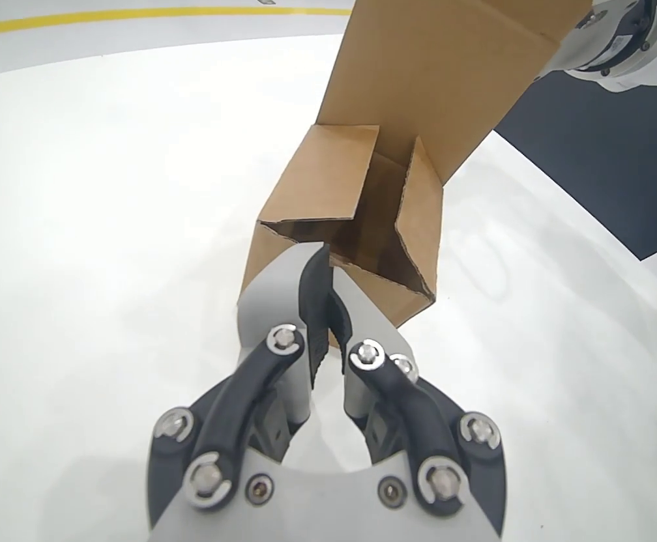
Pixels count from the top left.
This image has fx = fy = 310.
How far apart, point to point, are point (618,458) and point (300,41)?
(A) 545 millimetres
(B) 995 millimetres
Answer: A
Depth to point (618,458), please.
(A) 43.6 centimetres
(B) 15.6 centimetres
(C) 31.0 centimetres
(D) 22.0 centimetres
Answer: D
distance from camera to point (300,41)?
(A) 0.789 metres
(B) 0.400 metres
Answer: B
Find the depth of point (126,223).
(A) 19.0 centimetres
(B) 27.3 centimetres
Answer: A
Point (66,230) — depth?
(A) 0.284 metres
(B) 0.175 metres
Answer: B
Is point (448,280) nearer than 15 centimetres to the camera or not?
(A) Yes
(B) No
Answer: B
